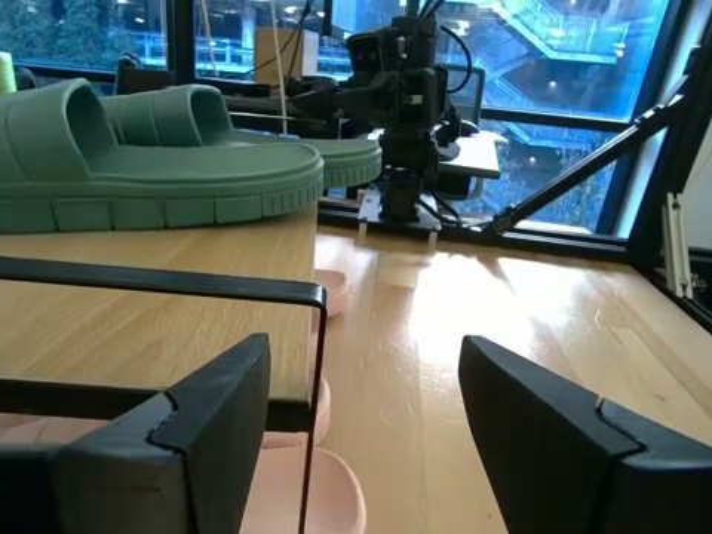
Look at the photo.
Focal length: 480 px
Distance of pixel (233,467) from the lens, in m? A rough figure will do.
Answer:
It's roughly 0.07 meters from the lens.
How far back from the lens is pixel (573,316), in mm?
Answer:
The camera is 555 millimeters from pixel (573,316).
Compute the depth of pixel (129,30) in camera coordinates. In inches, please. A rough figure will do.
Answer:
104 inches or so.
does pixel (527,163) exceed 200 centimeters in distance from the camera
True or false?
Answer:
true
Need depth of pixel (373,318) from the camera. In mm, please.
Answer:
Its depth is about 497 millimeters.
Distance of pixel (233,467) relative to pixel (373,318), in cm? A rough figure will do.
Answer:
42 centimeters or so.
